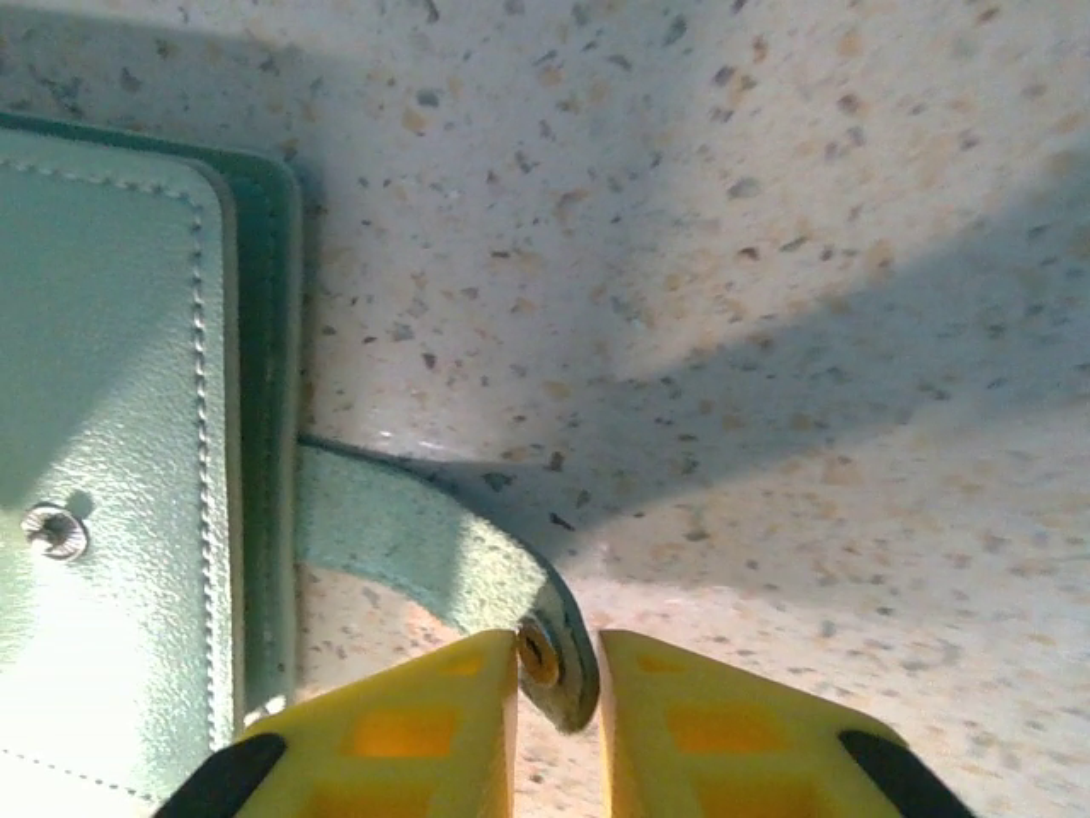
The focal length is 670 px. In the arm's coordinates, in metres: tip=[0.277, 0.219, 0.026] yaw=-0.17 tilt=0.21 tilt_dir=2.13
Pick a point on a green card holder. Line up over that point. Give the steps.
Green card holder: at (103, 426)
Where the gripper would land: (560, 646)
Gap right in the picture ~ -0.066 m
Gap up in the picture ~ 0.031 m
Picture right, in the arm's axes = (cos(yaw), sin(yaw)) = (cos(-0.17), sin(-0.17)) = (0.986, -0.169)
Picture up, in the arm's axes = (-sin(yaw), cos(yaw)) = (0.169, 0.986)
Move = gap right * picture right + gap up * picture up = -0.066 * (0.986, -0.169) + 0.031 * (0.169, 0.986) = (-0.060, 0.042) m
Target = tip + move = (0.277, 0.219) + (-0.060, 0.042) = (0.217, 0.261) m
Distance to move = sqrt((-0.060)**2 + 0.042**2) = 0.073 m
Lined up already (within 0.02 m)? 0.073 >= 0.02, so no
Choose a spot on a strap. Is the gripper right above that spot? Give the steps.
Strap: at (418, 537)
Where the gripper would land: (560, 646)
Gap right in the picture ~ -0.023 m
Gap up in the picture ~ 0.011 m
Picture right, in the arm's axes = (cos(yaw), sin(yaw)) = (cos(-0.17), sin(-0.17)) = (0.986, -0.169)
Picture up, in the arm's axes = (-sin(yaw), cos(yaw)) = (0.169, 0.986)
Move = gap right * picture right + gap up * picture up = -0.023 * (0.986, -0.169) + 0.011 * (0.169, 0.986) = (-0.021, 0.015) m
Target = tip + move = (0.277, 0.219) + (-0.021, 0.015) = (0.256, 0.234) m
Distance to move = sqrt((-0.021)**2 + 0.015**2) = 0.026 m
Lined up (within 0.02 m)? 0.026 >= 0.02, so no
